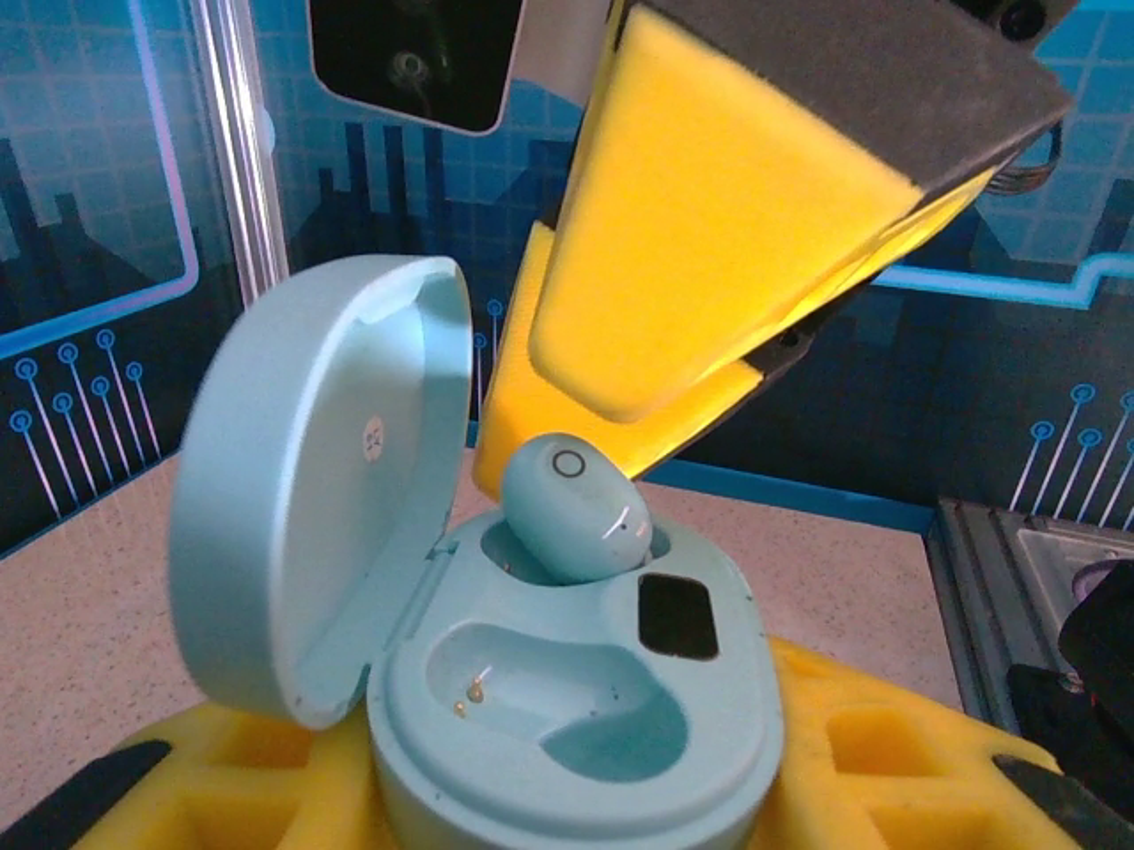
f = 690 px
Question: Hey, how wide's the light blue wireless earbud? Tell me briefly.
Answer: Best guess: 2.0 centimetres.

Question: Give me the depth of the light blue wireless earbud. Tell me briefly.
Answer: 8.2 centimetres, roughly.

